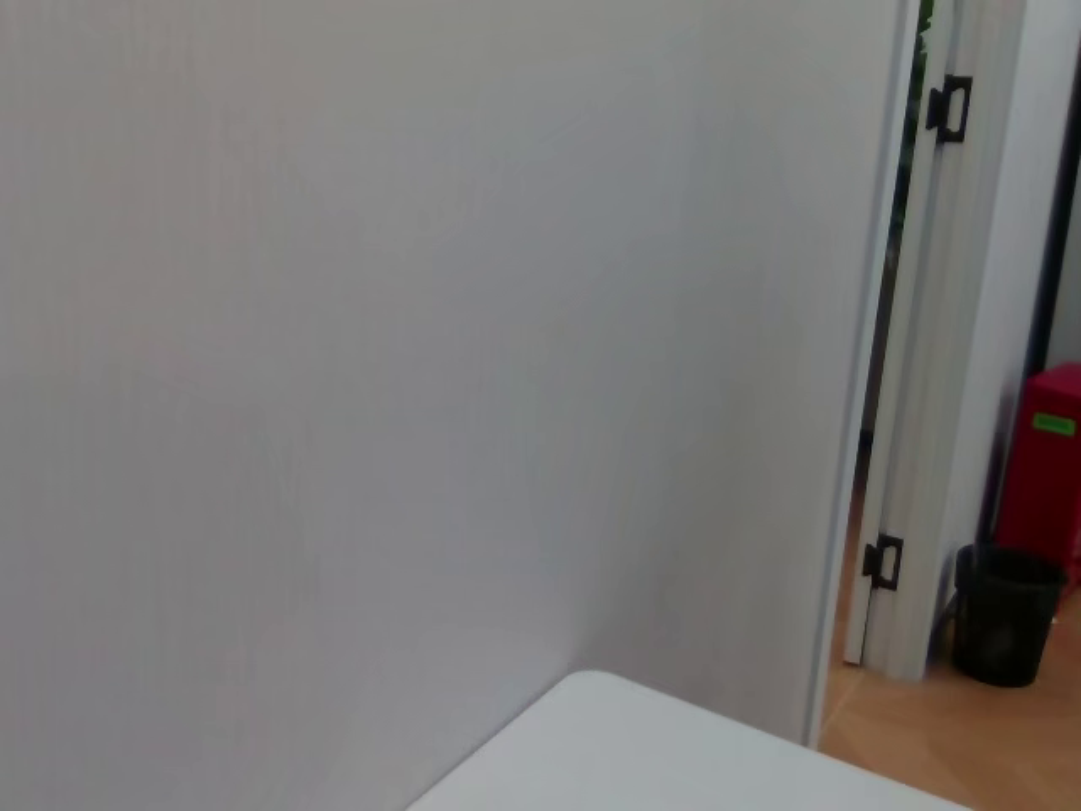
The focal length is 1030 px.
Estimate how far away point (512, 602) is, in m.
0.72
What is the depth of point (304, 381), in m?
0.50
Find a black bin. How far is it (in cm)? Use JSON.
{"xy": [1009, 614], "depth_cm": 225.4}
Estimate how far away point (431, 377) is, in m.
0.59
